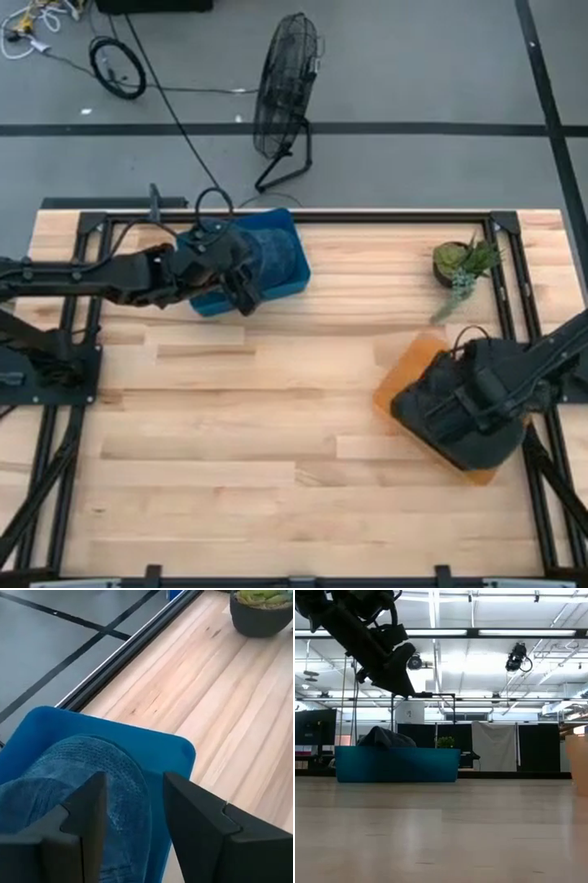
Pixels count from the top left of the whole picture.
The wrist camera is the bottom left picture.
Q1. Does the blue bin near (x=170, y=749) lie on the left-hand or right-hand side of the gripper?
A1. right

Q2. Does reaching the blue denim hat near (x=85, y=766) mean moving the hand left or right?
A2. left

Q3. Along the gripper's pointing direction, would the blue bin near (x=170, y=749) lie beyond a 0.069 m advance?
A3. yes

